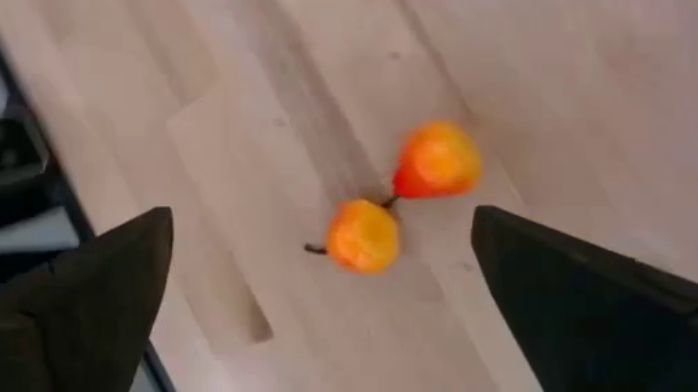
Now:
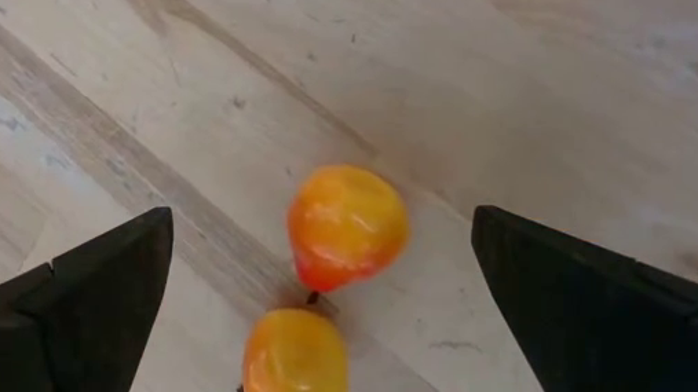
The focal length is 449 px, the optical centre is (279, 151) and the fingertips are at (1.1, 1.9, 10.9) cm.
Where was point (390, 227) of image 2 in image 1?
[466, 173]
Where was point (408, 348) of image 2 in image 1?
[438, 264]
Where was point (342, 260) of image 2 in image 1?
[432, 179]
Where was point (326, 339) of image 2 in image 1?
[388, 231]
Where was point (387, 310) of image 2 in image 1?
[434, 230]
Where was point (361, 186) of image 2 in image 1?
[461, 140]
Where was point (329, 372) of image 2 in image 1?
[387, 249]
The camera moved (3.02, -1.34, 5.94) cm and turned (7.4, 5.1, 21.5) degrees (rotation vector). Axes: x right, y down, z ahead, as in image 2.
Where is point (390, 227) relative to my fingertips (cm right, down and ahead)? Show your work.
In image 1: (466, 173)
Lens distortion: small
Without the rotation = (466, 173) rotated by (-7.4, -5.1, -21.5) degrees = (428, 167)
Parallax in y = 167 - 227 = -60 px
Pixels from centre = 167 - 151 = 16 px
Depth = (focal length * move down - pixels from centre * move ahead) / parallax = (449 * (-1.34) - 16 * 5.94) / (-60) = (-601.66 - 95.04) / (-60) = -696.7 / (-60) = 11.6 cm
Right of the camera = (x - centre x) * depth / focal length = (390 - 279) * 11.6 / 449 = 2.9 cm
Down from the camera = (y - centre y) * depth / focal length = (227 - 151) * 11.6 / 449 = 2.0 cm
Offset = (right, down, depth) - fingertips = (2.9, 2.0, 11.6) - (1.1, 1.9, 10.9) = (1.8, 0.1, 0.7) cm
Would the fingertips close on that exact spot? maybe
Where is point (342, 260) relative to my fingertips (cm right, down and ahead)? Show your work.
In image 1: (432, 179)
Lens distortion: small
Without the rotation = (432, 179) rotated by (-7.4, -5.1, -21.5) degrees = (401, 185)
Parallax in y = 185 - 260 = -75 px
Pixels from centre = 185 - 151 = 34 px
Depth = (focal length * move down - pixels from centre * move ahead) / parallax = (449 * (-1.34) - 34 * 5.94) / (-75) = (-601.66 - 201.96) / (-75) = -803.62 / (-75) = 10.7 cm
Right of the camera = (x - centre x) * depth / focal length = (342 - 279) * 10.7 / 449 = 1.5 cm
Down from the camera = (y - centre y) * depth / focal length = (260 - 151) * 10.7 / 449 = 2.6 cm
Offset = (right, down, depth) - fingertips = (1.5, 2.6, 10.7) - (1.1, 1.9, 10.9) = (0.4, 0.7, -0.2) cm
Would the fingertips close on that exact spot? yes
